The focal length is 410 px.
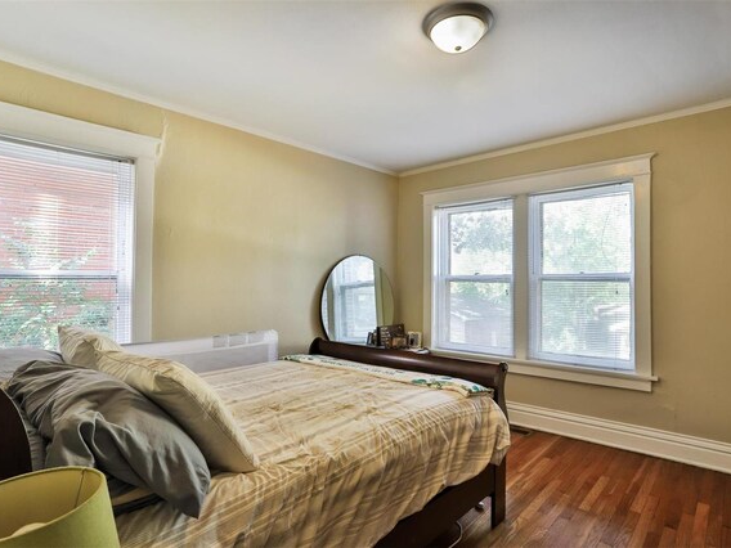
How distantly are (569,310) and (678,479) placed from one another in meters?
1.30

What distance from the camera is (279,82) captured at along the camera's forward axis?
2.49 metres

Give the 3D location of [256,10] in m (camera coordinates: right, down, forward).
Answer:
(-0.48, -1.16, 1.85)

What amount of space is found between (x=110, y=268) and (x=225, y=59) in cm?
141

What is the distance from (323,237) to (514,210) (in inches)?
67.0

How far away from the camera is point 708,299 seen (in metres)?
2.71

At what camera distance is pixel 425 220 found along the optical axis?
13.9ft

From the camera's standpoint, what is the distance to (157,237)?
2.73 meters

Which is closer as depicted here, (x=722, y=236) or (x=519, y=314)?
(x=722, y=236)

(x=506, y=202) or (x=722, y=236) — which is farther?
(x=506, y=202)

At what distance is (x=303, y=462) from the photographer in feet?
4.24

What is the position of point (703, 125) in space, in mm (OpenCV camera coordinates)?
(2280, -1003, 2739)

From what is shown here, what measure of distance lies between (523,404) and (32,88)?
402 cm

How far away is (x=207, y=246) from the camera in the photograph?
297 cm

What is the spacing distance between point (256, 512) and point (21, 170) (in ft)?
7.53

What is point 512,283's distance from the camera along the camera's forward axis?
3624 mm

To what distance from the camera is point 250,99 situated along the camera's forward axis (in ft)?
8.95

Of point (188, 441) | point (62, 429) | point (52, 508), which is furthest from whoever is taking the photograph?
point (188, 441)

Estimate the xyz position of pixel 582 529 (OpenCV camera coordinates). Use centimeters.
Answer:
(106, 125, 200)

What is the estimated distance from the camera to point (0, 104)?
2186mm

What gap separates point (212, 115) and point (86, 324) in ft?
5.27

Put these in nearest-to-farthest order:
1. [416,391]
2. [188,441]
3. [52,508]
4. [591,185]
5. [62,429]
[52,508] < [62,429] < [188,441] < [416,391] < [591,185]
